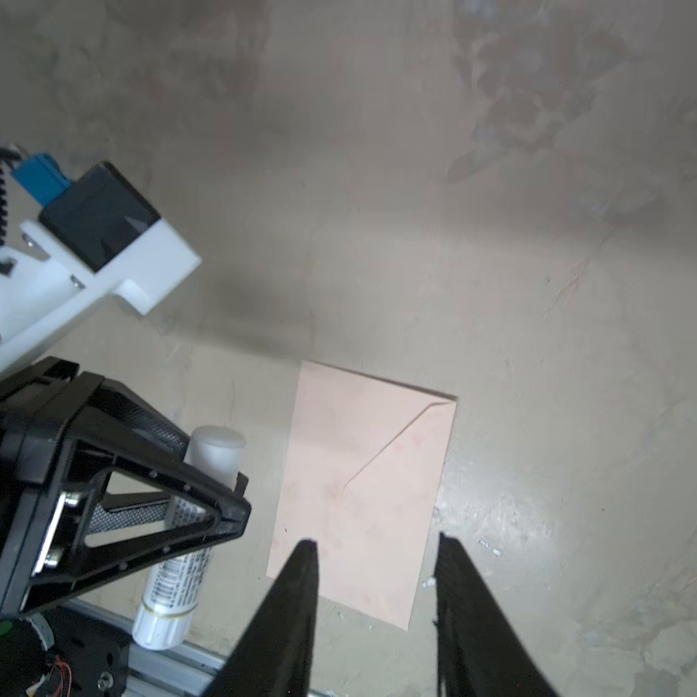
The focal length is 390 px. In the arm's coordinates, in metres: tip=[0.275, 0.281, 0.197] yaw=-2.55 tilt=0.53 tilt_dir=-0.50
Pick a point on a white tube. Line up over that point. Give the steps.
White tube: at (178, 584)
Spot straight below the gripper: (441, 423)
Offset right in the picture ≈ -0.106 m
Offset up in the picture ≈ -0.050 m
Picture right, in the arm's axes = (cos(yaw), sin(yaw)) = (cos(-2.55), sin(-2.55)) = (-0.830, -0.558)
Picture up, in the arm's axes = (-sin(yaw), cos(yaw)) = (0.558, -0.830)
Move = offset right * picture right + offset up * picture up = -0.106 * (-0.830, -0.558) + (-0.050) * (0.558, -0.830) = (0.060, 0.101) m
New position = tip + move = (0.275, 0.281) + (0.060, 0.101) = (0.335, 0.382) m
Length of the move = sqrt(0.060^2 + 0.101^2) = 0.117 m
Lined up before moving (within 0.02 m)? 0.117 >= 0.02, so no
